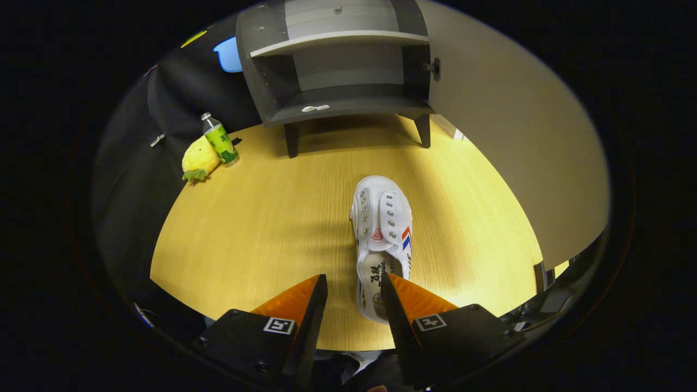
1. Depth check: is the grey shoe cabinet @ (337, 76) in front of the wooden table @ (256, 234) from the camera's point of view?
no
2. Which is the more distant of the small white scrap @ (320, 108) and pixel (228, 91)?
pixel (228, 91)
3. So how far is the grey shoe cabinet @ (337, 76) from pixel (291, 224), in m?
~0.479m
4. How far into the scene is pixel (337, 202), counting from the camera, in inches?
~12.1in
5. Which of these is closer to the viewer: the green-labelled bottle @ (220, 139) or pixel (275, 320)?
pixel (275, 320)
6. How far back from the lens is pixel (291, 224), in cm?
~28.8cm
